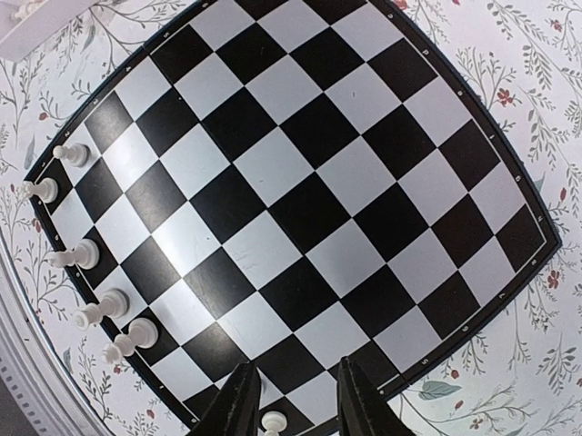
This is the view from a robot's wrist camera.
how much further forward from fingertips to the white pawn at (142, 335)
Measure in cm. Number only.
5.3
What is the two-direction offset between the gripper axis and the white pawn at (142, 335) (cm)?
9.0 to the left, 4.5 down
